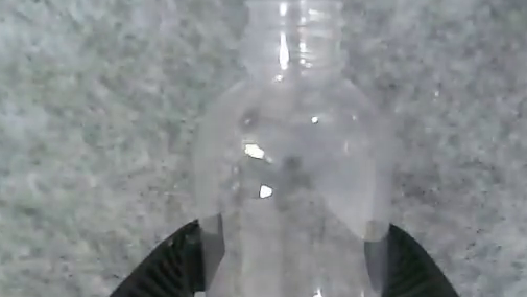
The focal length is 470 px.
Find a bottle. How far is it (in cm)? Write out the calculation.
Position in the image: (291, 157)
Endpoints: (197, 203), (389, 203)
Apparent size = 389 - 197 = 192 px
Physical size ≈ 5.0 cm
Distance = focal length × physical size / apparent size = 470 × 5.0 / 192 = 12.2 cm
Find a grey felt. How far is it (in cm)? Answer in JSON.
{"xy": [101, 16], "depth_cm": 11.0}
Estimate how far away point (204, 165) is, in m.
0.119
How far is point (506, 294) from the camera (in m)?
0.143
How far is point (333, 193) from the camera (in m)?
0.119
